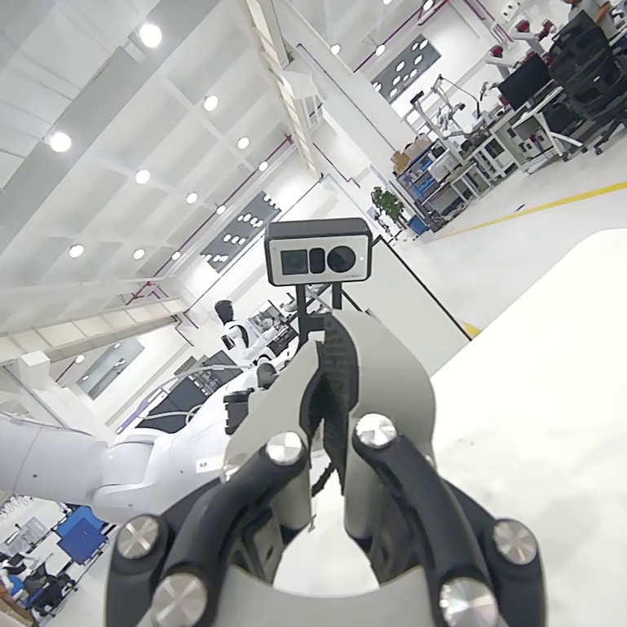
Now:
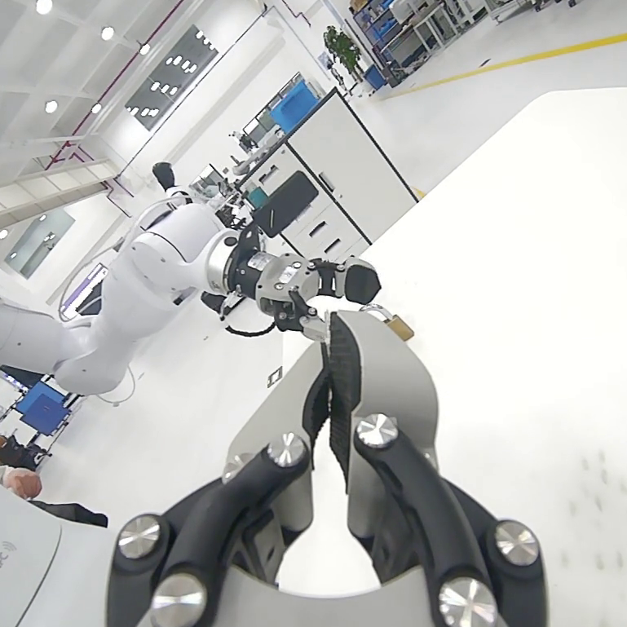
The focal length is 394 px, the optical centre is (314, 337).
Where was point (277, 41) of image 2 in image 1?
[331, 200]
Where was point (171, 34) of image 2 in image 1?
[244, 198]
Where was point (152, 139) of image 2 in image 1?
[220, 280]
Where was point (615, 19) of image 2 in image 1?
out of view
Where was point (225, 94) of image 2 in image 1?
hidden
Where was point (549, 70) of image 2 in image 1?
[589, 210]
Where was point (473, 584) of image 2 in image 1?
on the gripper
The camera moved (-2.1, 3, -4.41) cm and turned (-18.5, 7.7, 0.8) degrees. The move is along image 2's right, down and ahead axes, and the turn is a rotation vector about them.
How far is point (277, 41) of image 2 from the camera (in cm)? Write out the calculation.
In image 1: (331, 200)
Lens distortion: too large to triangulate
Estimated depth ≈ 541.4 cm
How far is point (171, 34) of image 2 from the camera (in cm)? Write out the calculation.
In image 1: (244, 198)
Lens distortion: too large to triangulate
Estimated depth ≈ 524.5 cm
